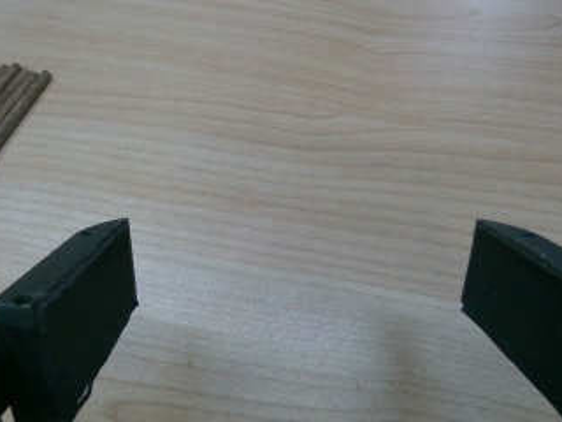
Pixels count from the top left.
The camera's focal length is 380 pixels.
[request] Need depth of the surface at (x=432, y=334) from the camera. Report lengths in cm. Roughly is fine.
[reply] Approximately 12cm
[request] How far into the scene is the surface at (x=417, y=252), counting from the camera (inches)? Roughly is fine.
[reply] Approximately 5in
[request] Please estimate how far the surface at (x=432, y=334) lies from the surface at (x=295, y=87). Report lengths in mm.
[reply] Approximately 121mm
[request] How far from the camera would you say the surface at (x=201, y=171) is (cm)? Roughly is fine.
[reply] Approximately 16cm
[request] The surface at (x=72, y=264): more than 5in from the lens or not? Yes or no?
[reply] No
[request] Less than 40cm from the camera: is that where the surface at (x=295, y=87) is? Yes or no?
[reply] Yes
